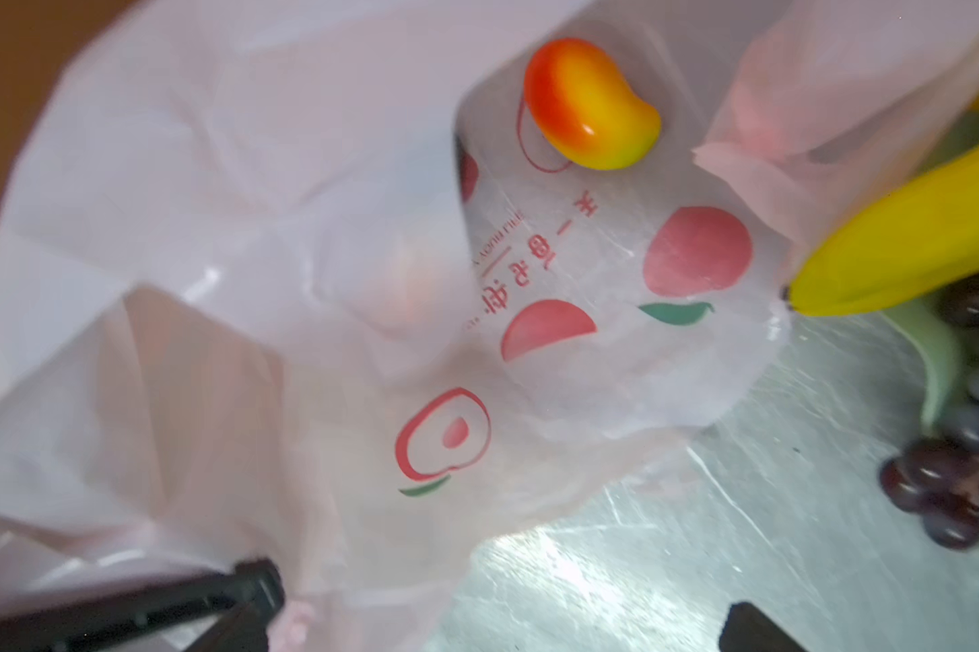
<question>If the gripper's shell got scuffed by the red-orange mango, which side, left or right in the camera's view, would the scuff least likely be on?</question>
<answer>Left</answer>
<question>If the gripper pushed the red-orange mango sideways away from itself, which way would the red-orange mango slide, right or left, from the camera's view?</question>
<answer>Right</answer>
